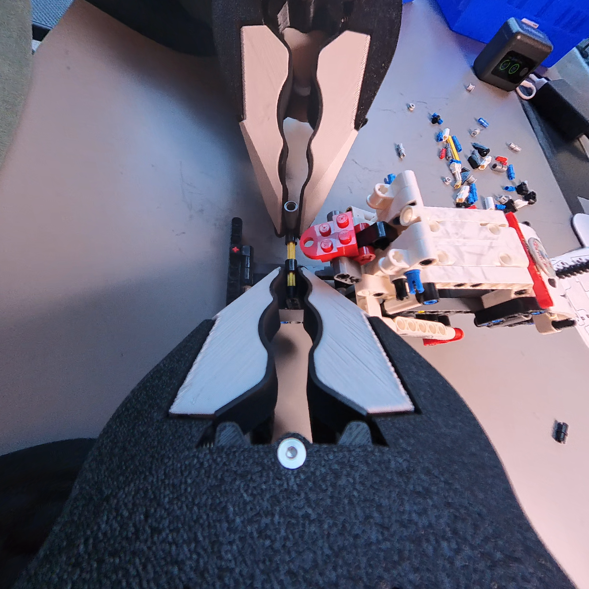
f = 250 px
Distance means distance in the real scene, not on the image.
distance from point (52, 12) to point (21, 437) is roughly 34.8 cm
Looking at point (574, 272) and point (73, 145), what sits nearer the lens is point (73, 145).
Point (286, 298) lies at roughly 14.0 cm from the camera.
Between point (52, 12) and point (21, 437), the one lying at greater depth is point (52, 12).
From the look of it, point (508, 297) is 11.9 cm from the camera.
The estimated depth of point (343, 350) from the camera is 8.1 cm.
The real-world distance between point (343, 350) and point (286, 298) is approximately 6.4 cm.
